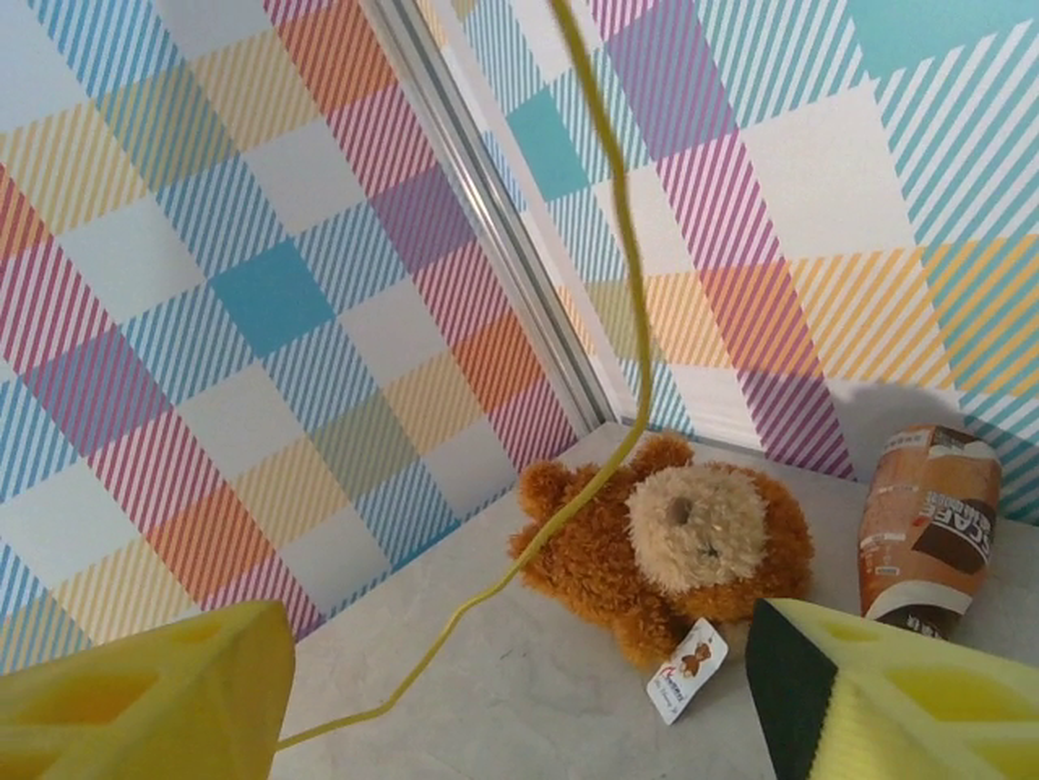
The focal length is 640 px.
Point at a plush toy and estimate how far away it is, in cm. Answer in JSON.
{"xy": [679, 543], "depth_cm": 35.0}
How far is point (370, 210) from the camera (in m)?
0.649
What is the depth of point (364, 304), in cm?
65.7
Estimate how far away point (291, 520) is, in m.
0.649
